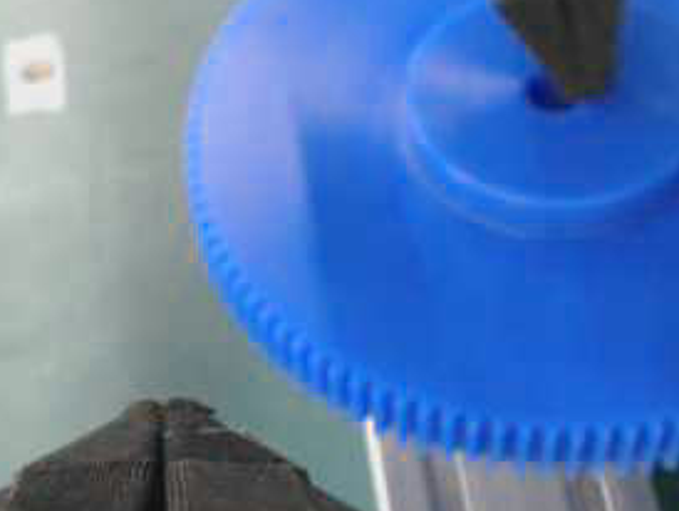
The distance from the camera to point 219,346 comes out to 0.40 m.
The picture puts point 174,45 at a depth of 0.46 m.
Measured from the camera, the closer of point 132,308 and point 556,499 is point 556,499.
